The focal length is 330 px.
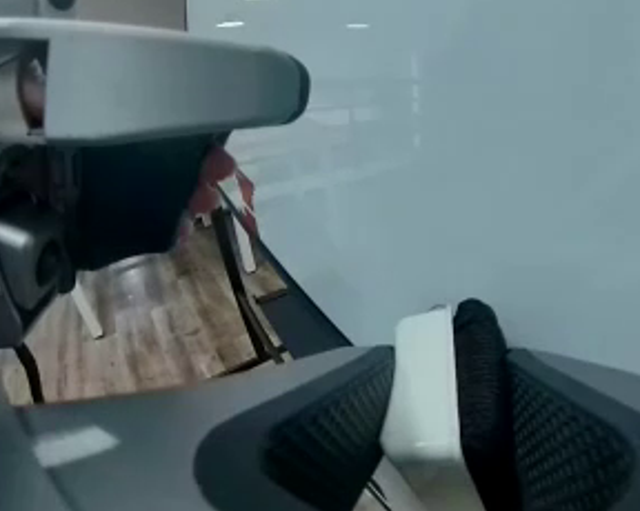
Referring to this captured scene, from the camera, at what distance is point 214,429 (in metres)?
0.074

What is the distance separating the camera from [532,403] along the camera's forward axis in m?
0.080

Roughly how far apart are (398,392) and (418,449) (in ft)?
0.064

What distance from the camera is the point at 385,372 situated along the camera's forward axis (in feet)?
0.359

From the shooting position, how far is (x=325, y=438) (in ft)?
0.288

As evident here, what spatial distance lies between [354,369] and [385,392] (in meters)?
0.016

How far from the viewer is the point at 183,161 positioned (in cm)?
12.7

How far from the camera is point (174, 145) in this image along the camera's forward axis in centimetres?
12.2

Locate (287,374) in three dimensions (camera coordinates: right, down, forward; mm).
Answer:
(-10, 33, 99)

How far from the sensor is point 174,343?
162.7 cm

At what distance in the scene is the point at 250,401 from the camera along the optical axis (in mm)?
85

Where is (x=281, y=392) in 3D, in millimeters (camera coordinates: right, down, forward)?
(-11, 34, 89)

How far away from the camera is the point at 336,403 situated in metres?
0.091

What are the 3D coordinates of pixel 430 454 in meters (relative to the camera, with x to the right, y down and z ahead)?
(0.028, 0.061, 0.094)
